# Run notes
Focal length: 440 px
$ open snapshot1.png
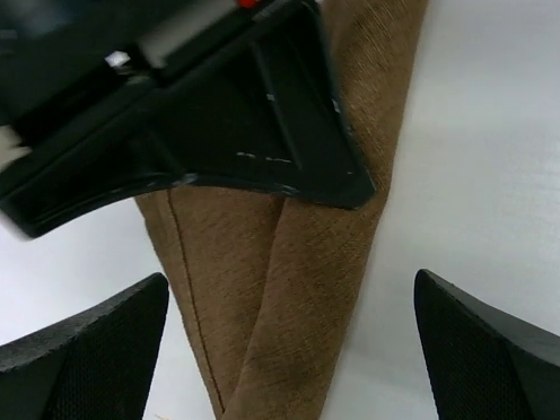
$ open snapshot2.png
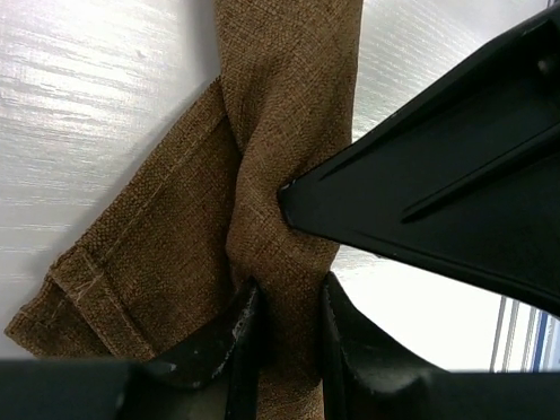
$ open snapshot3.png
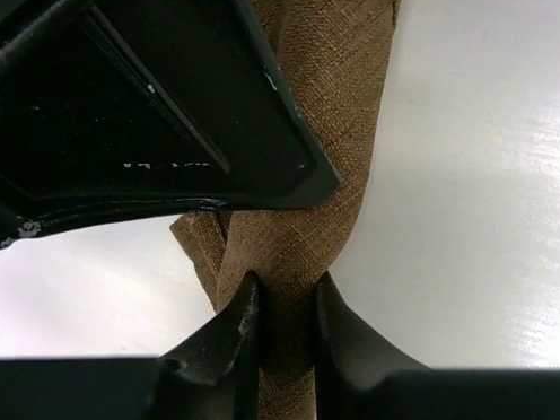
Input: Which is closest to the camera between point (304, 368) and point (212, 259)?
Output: Point (304, 368).
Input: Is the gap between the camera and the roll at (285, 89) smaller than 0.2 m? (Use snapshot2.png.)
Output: Yes.
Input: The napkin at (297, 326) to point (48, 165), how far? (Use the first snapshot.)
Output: Approximately 0.111 m.
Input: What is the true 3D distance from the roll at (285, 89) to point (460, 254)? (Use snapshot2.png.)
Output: Approximately 0.067 m.
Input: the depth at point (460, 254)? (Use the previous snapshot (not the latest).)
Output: Approximately 0.101 m.
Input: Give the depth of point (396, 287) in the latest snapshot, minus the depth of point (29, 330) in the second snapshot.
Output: 0.033 m.
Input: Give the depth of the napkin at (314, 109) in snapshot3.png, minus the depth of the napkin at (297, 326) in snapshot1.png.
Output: -0.050 m.
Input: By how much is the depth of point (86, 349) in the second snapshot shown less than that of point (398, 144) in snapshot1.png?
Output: 0.065 m.
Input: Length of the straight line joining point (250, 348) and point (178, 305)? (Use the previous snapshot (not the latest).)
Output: Approximately 0.053 m.
